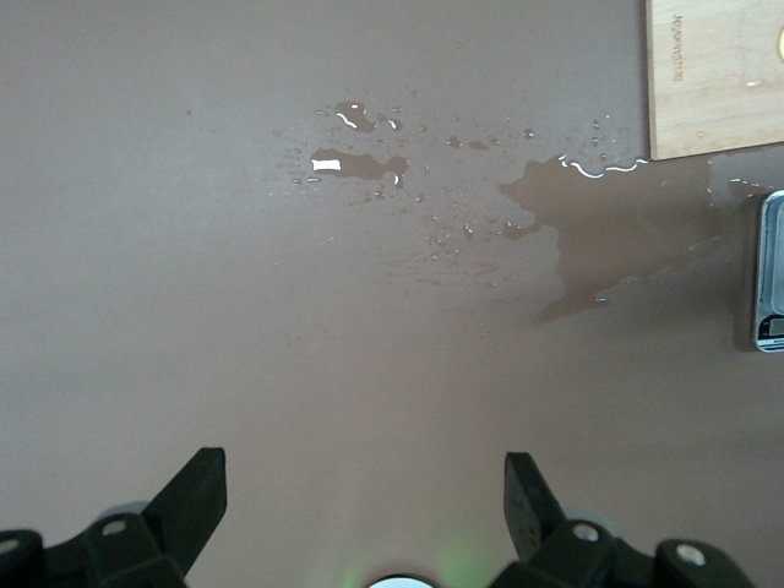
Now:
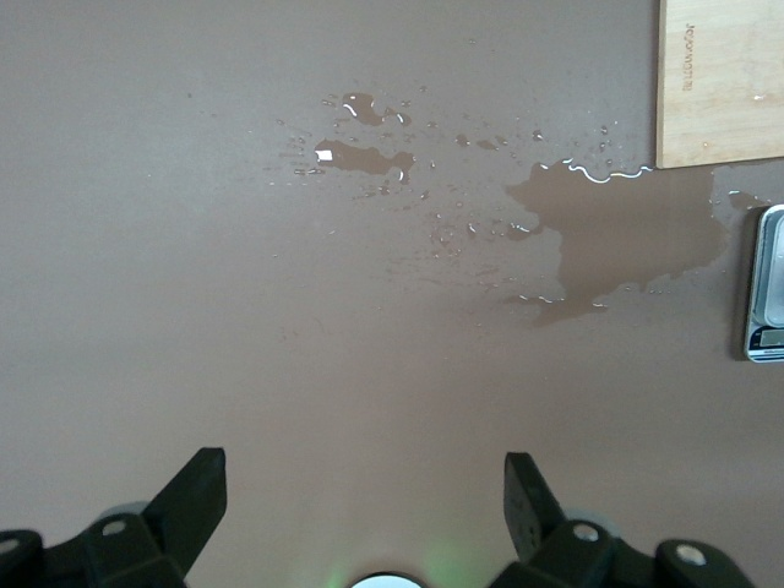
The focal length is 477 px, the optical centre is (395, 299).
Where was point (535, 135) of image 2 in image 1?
[527, 133]
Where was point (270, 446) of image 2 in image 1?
[279, 451]
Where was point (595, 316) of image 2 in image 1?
[598, 311]
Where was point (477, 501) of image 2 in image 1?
[487, 501]
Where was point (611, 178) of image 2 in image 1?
[606, 172]
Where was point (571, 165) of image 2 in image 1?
[565, 162]
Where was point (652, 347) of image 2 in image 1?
[657, 340]
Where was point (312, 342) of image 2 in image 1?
[317, 347]
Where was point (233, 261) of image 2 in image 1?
[236, 270]
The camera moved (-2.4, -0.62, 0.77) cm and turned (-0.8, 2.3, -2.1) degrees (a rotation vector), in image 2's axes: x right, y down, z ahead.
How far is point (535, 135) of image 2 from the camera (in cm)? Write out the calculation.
In image 1: (527, 133)
Lens distortion: small
With the camera's turn undone = (527, 133) rotated by (0.8, -2.3, 2.1) degrees = (513, 132)
Disparity in x = 513 - 535 = -22 px
Pixels from centre = 513 - 395 = 118 px
Depth = (focal length · move right - pixels from centre · move ahead) / disparity = (477 · (-2.4) - 118 · 0.77) / (-22) = (-1144.8 - 90.86) / (-22) = -1235.66 / (-22) = 56.2 cm
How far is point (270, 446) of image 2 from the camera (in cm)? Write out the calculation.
In image 1: (279, 451)
Lens distortion: small
With the camera's turn undone = (279, 451) rotated by (0.8, -2.3, 2.1) degrees = (254, 441)
Disparity in x = 254 - 270 = -16 px
Pixels from centre = 254 - 395 = -141 px
Depth = (focal length · move right - pixels from centre · move ahead) / disparity = (477 · (-2.4) - (-141) · 0.77) / (-16) = (-1144.8 - (-108.57)) / (-16) = -1036.23 / (-16) = 64.8 cm
